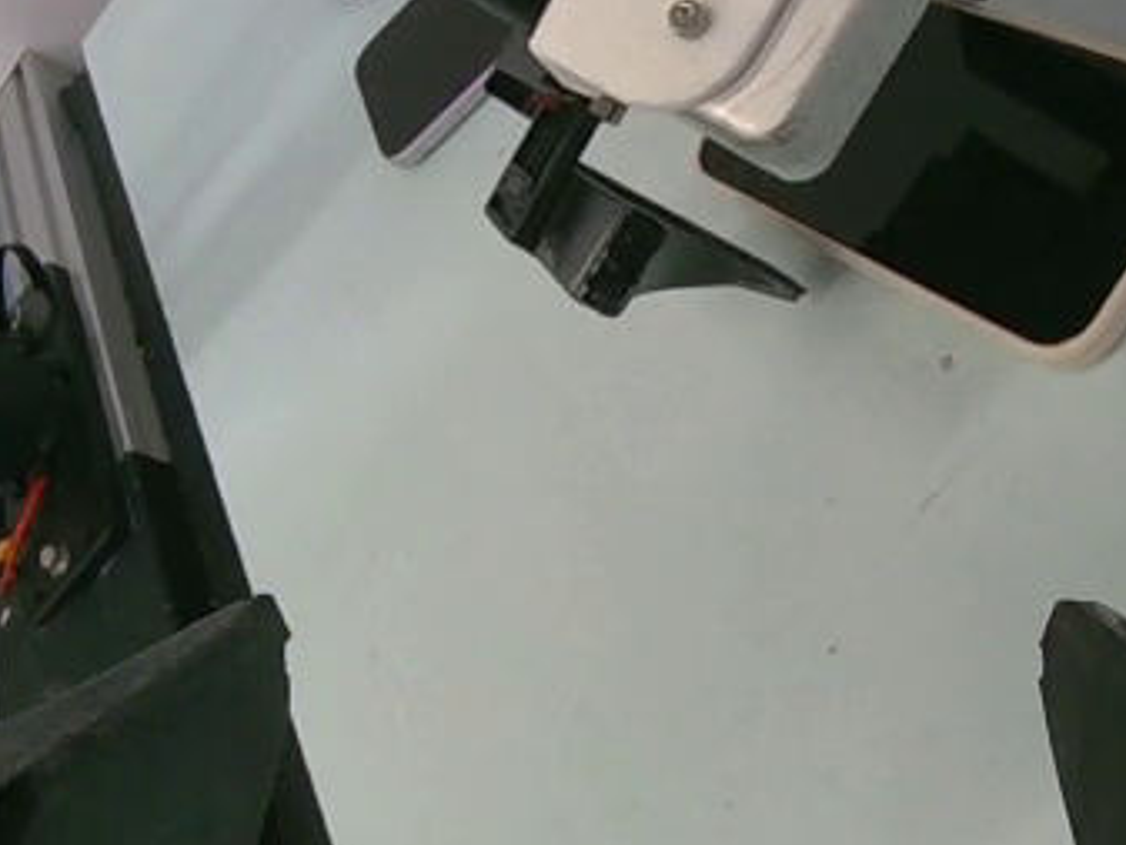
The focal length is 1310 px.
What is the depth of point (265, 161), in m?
0.577
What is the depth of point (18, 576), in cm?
58.4
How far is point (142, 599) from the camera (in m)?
0.522
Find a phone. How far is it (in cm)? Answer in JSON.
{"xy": [1027, 172], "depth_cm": 32.5}
